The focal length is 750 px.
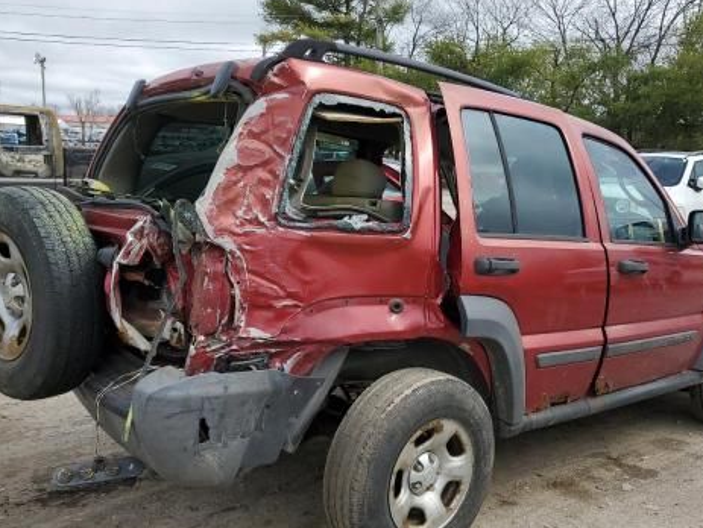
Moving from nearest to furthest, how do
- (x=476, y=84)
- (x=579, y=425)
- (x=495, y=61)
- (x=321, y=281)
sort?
(x=321, y=281)
(x=476, y=84)
(x=579, y=425)
(x=495, y=61)

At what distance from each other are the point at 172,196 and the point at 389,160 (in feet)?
3.95

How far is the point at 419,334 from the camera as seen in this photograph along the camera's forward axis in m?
2.90

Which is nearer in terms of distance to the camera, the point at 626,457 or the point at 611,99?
the point at 626,457

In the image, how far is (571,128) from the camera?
3673 millimetres

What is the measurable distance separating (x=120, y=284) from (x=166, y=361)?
0.39 meters

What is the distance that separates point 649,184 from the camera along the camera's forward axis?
13.4 feet

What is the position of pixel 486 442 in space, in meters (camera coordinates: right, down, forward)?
(0.55, 0.73, 3.02)

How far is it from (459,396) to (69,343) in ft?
4.84

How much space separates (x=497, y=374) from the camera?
3.21 meters

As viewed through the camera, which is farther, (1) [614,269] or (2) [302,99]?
(1) [614,269]

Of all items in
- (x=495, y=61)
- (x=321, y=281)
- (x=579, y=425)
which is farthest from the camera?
(x=495, y=61)

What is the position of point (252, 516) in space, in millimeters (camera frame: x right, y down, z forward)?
(-450, 1153, 3382)

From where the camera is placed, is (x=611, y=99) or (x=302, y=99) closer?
(x=302, y=99)

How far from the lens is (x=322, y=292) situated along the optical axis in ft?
8.69

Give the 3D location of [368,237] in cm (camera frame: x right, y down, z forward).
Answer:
(6, -10, 276)

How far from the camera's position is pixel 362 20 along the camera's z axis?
36.6 m

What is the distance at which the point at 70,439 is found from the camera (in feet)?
14.1

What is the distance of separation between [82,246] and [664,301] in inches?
115

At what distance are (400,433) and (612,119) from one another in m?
32.4

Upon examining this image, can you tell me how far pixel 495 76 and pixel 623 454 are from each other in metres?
28.0

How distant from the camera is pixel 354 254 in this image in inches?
107

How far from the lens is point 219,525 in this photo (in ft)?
10.8
